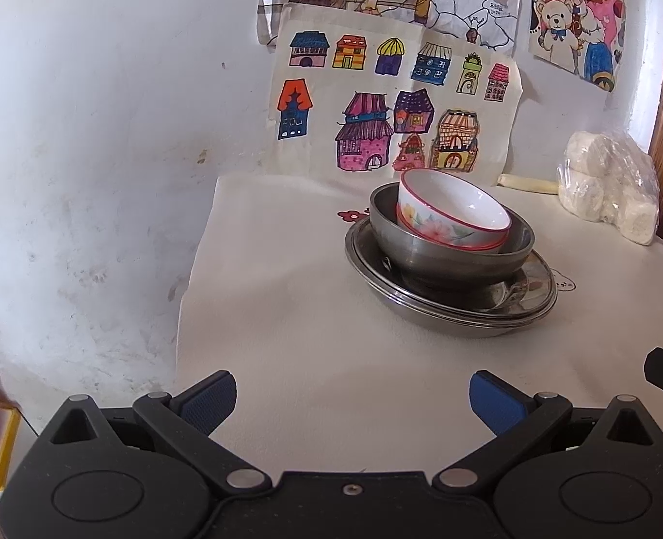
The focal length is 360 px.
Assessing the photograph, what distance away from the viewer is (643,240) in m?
0.430

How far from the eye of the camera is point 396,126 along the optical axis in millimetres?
479

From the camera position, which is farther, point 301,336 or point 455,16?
point 455,16

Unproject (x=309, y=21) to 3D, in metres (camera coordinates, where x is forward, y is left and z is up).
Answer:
(0.379, 0.033, 0.313)

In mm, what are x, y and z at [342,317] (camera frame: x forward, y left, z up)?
(240, -7, -31)

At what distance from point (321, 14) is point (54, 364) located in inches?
30.30

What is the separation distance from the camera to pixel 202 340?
20.6 centimetres

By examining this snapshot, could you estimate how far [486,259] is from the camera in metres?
0.218

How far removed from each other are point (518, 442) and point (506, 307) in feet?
0.606

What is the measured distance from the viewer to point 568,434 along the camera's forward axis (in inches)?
2.89

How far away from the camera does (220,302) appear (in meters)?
0.236

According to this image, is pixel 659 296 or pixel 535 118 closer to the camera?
pixel 659 296

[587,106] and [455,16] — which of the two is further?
[587,106]

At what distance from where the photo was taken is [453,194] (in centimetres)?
28.7

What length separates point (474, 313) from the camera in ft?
0.664

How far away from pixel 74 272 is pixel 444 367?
56.4cm

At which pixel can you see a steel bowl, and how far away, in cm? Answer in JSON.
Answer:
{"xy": [446, 258], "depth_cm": 22.1}

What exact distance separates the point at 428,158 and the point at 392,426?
0.438m
